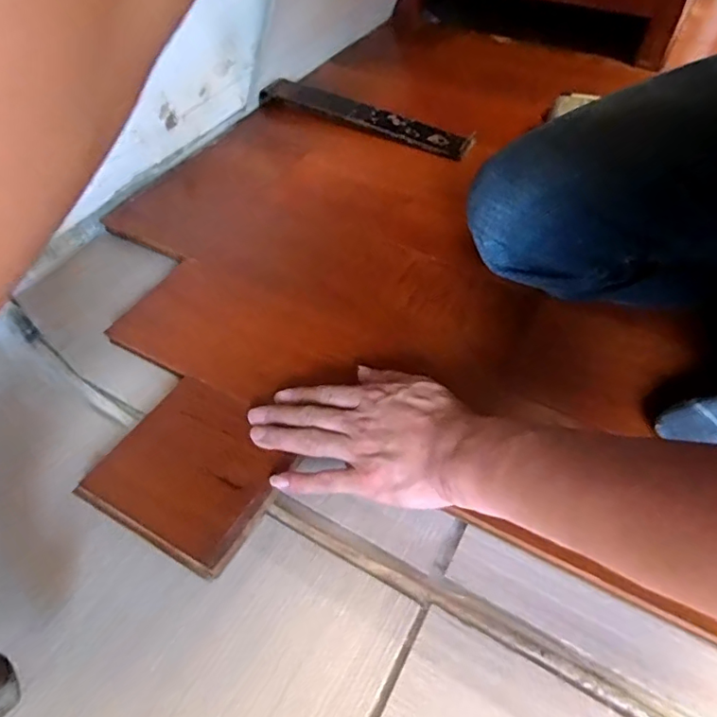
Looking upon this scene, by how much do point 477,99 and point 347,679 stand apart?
0.827 m

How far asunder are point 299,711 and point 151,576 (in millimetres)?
139

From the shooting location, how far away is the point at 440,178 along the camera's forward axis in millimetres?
670

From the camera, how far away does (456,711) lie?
328 millimetres

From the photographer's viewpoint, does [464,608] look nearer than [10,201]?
No

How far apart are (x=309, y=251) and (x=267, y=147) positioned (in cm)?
20.9

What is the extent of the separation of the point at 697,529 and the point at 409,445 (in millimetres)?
195

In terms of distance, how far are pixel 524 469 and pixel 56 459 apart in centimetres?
36.4

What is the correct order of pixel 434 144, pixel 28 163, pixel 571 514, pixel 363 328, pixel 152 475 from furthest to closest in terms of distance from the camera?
pixel 434 144 → pixel 363 328 → pixel 152 475 → pixel 571 514 → pixel 28 163

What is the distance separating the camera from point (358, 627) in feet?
1.179

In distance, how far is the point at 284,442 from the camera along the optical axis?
16.33 inches

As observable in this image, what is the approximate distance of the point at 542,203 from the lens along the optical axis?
17.15 inches

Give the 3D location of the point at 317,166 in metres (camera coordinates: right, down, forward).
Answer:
(-0.053, -0.245, 0.682)

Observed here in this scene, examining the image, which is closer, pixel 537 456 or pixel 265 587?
pixel 537 456

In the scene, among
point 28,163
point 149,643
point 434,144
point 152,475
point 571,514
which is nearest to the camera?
point 28,163

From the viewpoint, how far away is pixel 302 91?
790 millimetres

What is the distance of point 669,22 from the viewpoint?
82.5 centimetres

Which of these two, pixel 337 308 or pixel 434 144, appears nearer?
pixel 337 308

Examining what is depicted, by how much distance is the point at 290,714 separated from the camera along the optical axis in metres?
0.329

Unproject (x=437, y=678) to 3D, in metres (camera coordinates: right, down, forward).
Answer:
(0.050, 0.204, 0.339)

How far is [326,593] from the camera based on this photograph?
373 millimetres

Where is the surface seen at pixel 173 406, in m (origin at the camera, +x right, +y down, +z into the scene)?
(-0.159, 0.041, 0.459)

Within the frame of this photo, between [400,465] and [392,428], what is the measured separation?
0.028 m
